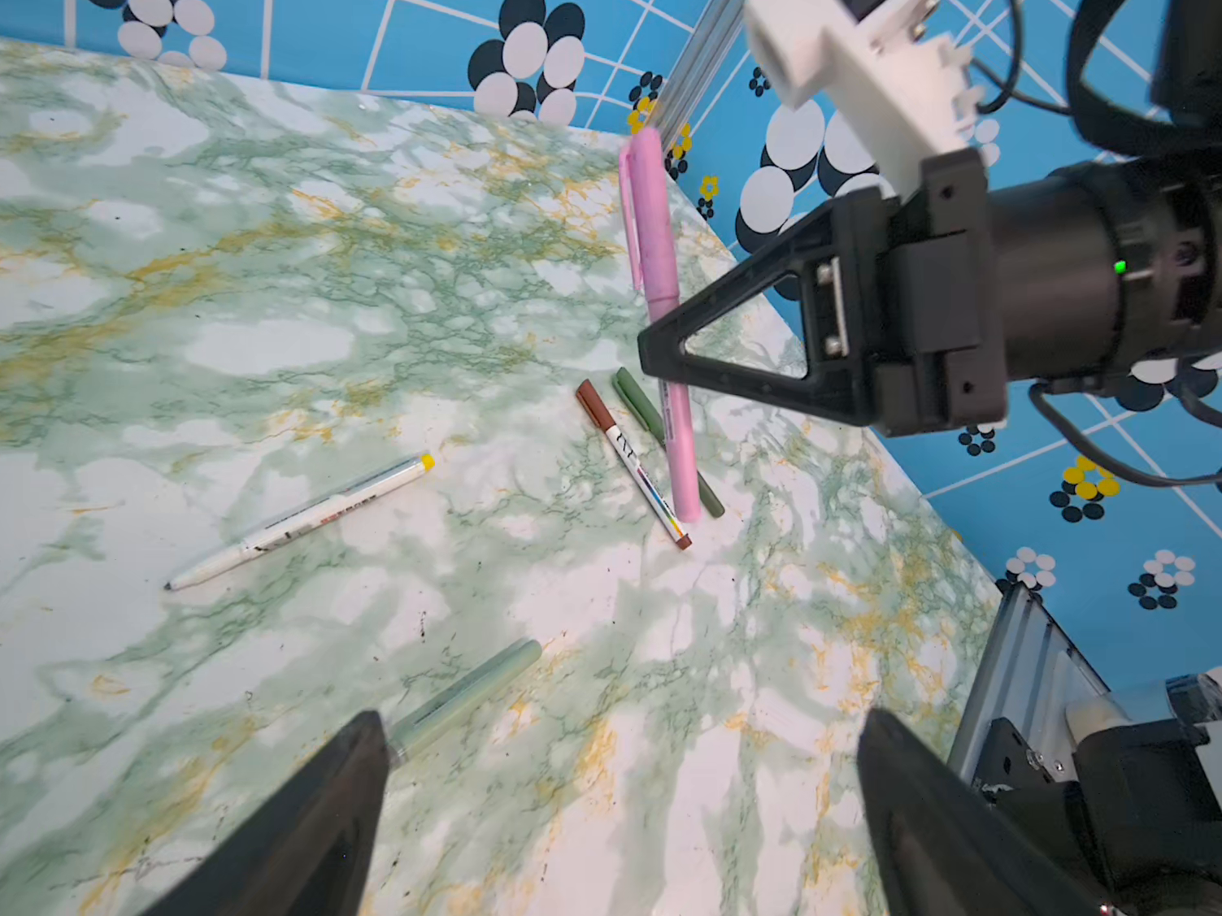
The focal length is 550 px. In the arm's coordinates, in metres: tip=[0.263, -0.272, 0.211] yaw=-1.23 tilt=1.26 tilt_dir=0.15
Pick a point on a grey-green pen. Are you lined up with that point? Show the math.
Grey-green pen: at (420, 728)
Spot straight below the gripper: (371, 865)
Error right in the picture ≈ 0.007 m
Error up in the picture ≈ 0.045 m
Picture right, in the arm's axes = (cos(yaw), sin(yaw)) = (cos(-1.23), sin(-1.23)) = (0.334, -0.942)
Picture up, in the arm's axes = (-sin(yaw), cos(yaw)) = (0.942, 0.334)
Move = error right × picture right + error up × picture up = 0.007 × (0.334, -0.942) + 0.045 × (0.942, 0.334) = (0.045, 0.008) m
New position = tip + move = (0.263, -0.272) + (0.045, 0.008) = (0.308, -0.264) m
Length of the move = √(0.045² + 0.008²) = 0.046 m
Lined up (within 0.02 m)? 0.046 ≥ 0.02, so no
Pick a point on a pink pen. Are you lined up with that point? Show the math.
Pink pen: at (643, 180)
Spot straight below the gripper: (371, 865)
Error right in the picture ≈ -0.001 m
Error up in the picture ≈ 0.158 m
Picture right, in the arm's axes = (cos(yaw), sin(yaw)) = (cos(-1.23), sin(-1.23)) = (0.334, -0.942)
Picture up, in the arm's axes = (-sin(yaw), cos(yaw)) = (0.942, 0.334)
Move = error right × picture right + error up × picture up = -0.001 × (0.334, -0.942) + 0.158 × (0.942, 0.334) = (0.149, 0.054) m
New position = tip + move = (0.263, -0.272) + (0.149, 0.054) = (0.412, -0.218) m
Length of the move = √(0.149² + 0.054²) = 0.158 m
Lined up (within 0.02 m)? 0.158 ≥ 0.02, so no
